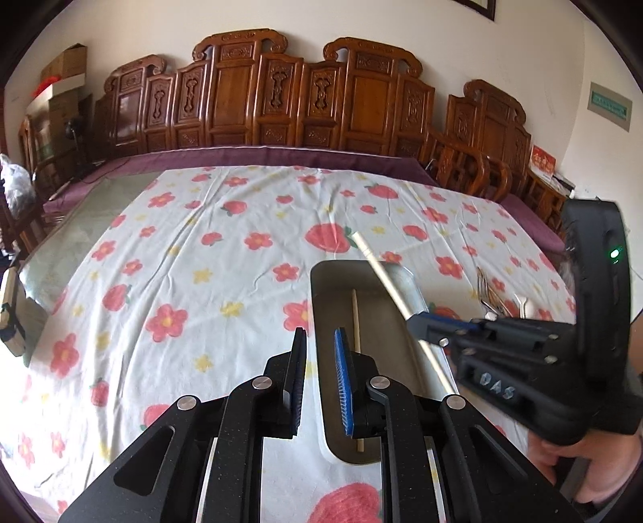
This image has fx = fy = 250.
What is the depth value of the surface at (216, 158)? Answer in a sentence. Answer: The surface at (216, 158) has a depth from the camera of 931 mm.
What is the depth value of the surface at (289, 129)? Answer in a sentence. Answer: The surface at (289, 129) has a depth from the camera of 1083 mm.
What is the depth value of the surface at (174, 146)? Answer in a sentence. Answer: The surface at (174, 146) has a depth from the camera of 1066 mm.
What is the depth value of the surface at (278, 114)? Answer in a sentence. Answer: The surface at (278, 114) has a depth from the camera of 1036 mm.
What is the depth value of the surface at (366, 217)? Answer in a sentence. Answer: The surface at (366, 217) has a depth from the camera of 463 mm.
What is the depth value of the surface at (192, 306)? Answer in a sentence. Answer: The surface at (192, 306) has a depth from the camera of 274 mm.
